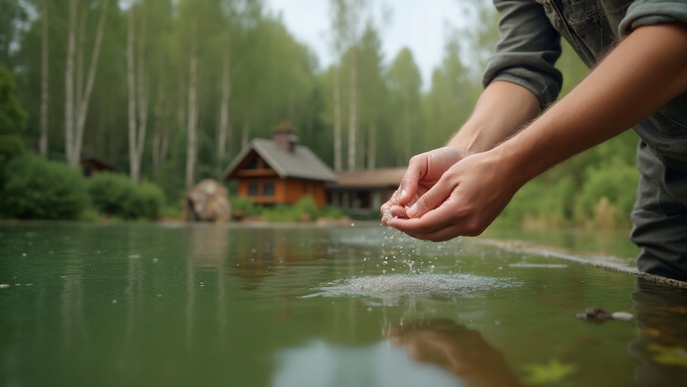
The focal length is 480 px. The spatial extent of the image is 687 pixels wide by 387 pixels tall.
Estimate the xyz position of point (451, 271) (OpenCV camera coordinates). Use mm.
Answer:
(509, 369, 2252)

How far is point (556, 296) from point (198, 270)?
1487 mm

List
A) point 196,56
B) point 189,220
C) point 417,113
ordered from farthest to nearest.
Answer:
1. point 417,113
2. point 196,56
3. point 189,220

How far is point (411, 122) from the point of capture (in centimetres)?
3741

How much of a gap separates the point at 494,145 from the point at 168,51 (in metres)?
26.8

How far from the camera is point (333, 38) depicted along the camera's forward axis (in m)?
26.2

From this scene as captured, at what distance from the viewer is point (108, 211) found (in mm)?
16000

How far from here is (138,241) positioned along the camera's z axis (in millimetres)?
4734

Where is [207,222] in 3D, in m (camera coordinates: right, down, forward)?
(-5.34, 1.13, 18.69)

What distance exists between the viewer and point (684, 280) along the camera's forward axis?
2.02m

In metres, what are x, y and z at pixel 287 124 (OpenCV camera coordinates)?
(-3.11, -3.80, 26.41)

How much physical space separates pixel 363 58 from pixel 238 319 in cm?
2681

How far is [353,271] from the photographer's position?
224 centimetres

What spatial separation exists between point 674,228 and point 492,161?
1339 millimetres

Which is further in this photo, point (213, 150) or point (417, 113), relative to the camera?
point (417, 113)

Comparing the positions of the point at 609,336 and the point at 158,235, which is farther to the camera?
the point at 158,235

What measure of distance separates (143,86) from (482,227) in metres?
29.0

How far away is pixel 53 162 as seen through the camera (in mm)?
13516

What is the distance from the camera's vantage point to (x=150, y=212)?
56.1 ft

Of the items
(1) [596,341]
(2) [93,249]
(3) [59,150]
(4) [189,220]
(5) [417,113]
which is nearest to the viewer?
(1) [596,341]

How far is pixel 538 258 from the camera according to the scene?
3.14 metres

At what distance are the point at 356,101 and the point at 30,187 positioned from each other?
1869 centimetres

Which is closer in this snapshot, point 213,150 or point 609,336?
point 609,336
